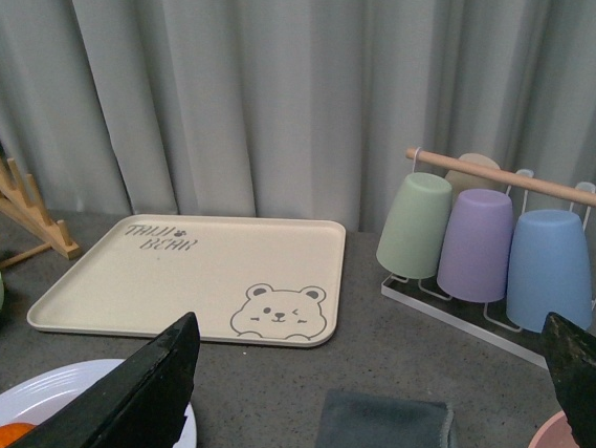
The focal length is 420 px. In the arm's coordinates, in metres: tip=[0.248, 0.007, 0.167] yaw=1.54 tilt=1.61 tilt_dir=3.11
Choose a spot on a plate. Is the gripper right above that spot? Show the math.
Plate: pixel (30, 402)
Going straight down, the gripper lands: below the picture
Offset right in the picture ≈ -0.297 m
Offset up in the picture ≈ 0.189 m
Picture right, in the arm's axes = (cos(yaw), sin(yaw)) = (cos(1.54), sin(1.54)) = (0.031, 1.000)
Picture up, in the arm's axes = (-sin(yaw), cos(yaw)) = (-1.000, 0.031)
Move = offset right × picture right + offset up × picture up = -0.297 × (0.031, 1.000) + 0.189 × (-1.000, 0.031) = (-0.198, -0.291) m
Goal = tip + move = (0.248, 0.007) + (-0.198, -0.291) = (0.050, -0.284) m
Length of the move = √((-0.198)² + (-0.291)²) = 0.352 m
Lined up (within 0.02 m)? 0.352 ≥ 0.02, so no
